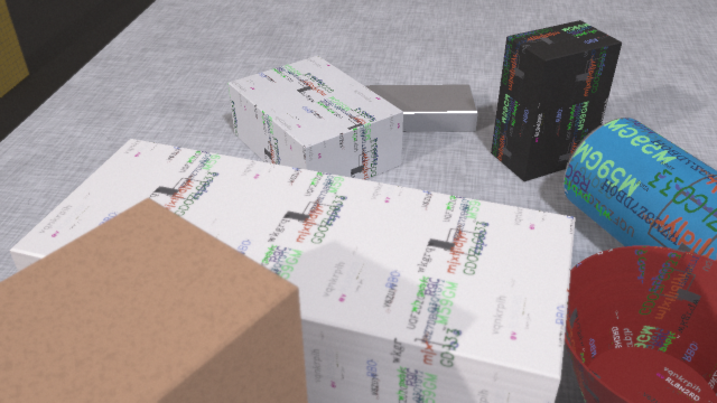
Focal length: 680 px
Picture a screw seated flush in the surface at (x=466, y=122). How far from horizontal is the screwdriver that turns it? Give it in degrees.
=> 0°
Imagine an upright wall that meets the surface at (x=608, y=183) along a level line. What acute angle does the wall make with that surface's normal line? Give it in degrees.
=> 65°
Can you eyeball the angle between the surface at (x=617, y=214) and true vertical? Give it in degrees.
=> 3°
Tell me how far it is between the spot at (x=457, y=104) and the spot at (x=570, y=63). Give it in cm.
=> 11.6 cm
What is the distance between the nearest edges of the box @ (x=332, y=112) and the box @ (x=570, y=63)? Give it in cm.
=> 7.0 cm
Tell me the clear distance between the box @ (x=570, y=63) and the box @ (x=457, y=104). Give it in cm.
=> 3.2 cm
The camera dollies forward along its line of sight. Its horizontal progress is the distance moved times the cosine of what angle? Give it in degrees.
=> 37°
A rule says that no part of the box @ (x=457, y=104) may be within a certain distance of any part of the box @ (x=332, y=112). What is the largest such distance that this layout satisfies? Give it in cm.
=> 0.6 cm
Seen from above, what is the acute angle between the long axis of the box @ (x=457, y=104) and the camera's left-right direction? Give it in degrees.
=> 0°
